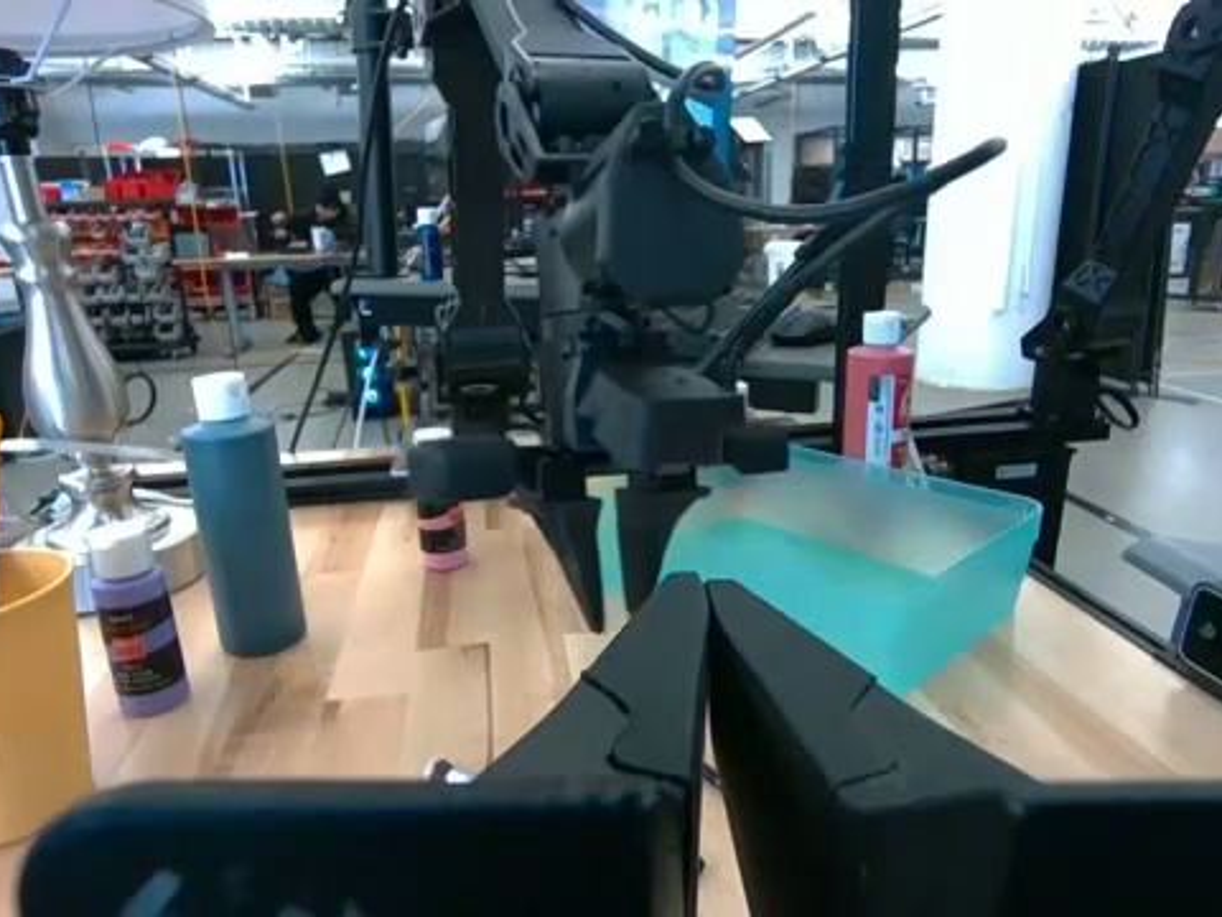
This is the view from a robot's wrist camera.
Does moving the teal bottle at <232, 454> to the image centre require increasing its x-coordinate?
Yes
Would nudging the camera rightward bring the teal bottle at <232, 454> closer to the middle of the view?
No
